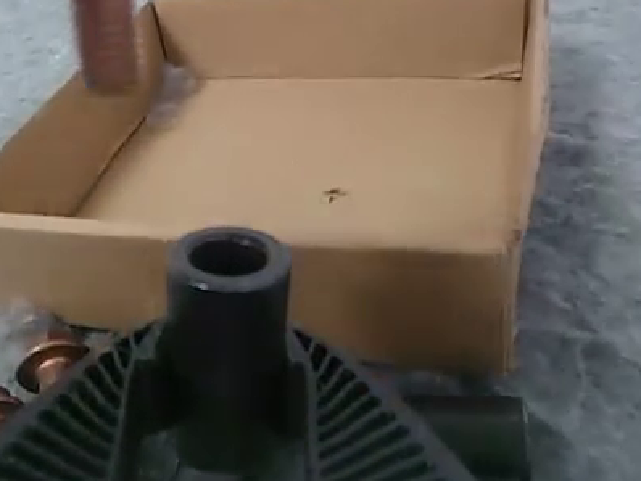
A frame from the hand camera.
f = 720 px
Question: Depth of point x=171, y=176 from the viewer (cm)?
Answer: About 25.9 cm.

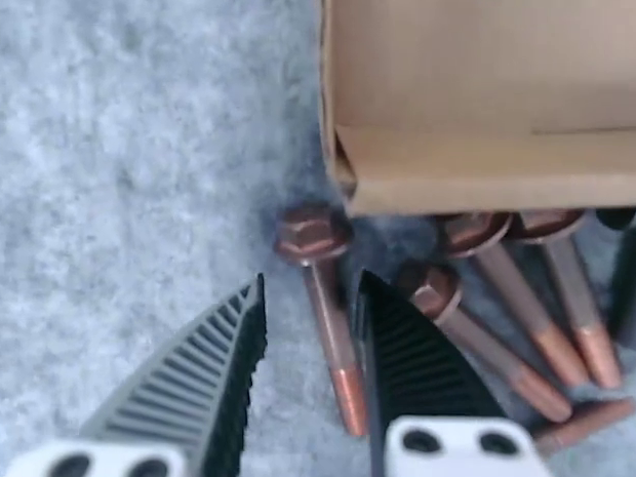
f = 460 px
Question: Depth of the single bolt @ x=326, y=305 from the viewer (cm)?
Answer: About 12.0 cm.

